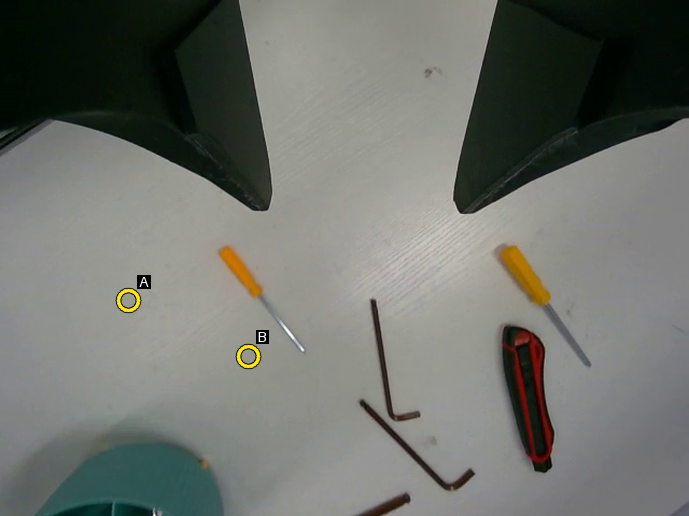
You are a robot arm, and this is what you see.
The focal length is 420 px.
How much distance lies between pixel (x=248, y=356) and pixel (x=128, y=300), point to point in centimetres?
They're about 11.4 cm apart.

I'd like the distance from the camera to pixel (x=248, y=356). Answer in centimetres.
Somewhere near 38.4 cm.

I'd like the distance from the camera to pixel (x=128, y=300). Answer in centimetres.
Maybe 36.2 cm.

